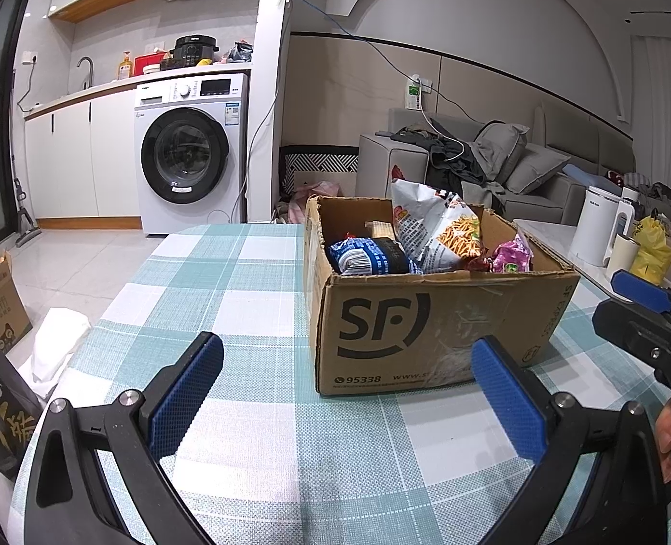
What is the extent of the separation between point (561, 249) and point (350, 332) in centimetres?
91.4

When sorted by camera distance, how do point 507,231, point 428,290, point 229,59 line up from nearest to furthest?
point 428,290 → point 507,231 → point 229,59

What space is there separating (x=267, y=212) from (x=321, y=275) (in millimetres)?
1400

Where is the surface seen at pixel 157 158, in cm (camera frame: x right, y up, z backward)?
(-90.0, 54.7, -121.1)

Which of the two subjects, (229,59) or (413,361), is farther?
(229,59)

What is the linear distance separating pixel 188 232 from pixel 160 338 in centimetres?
25.9

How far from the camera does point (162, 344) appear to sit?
22.9 centimetres

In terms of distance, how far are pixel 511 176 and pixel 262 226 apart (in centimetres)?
161.6

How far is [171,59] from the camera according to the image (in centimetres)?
111.7

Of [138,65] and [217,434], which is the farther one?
[138,65]

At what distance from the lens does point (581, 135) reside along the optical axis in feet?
5.832

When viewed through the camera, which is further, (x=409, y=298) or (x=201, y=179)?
(x=201, y=179)

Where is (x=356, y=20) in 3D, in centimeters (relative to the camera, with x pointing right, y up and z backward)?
(11.8, 162.1, -140.8)

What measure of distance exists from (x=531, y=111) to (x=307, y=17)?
1854 millimetres

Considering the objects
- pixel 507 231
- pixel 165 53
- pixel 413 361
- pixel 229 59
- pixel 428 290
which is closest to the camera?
pixel 428 290

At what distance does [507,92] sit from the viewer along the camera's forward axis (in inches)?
65.91

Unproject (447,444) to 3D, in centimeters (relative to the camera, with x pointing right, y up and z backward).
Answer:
(7.4, -11.9, -16.8)

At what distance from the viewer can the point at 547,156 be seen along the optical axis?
1376 millimetres

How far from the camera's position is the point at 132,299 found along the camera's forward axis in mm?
277

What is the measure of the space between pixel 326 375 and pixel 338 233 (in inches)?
6.05

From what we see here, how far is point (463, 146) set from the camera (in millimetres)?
1287

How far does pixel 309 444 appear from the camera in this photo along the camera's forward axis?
0.169 m

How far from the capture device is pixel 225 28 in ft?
4.393
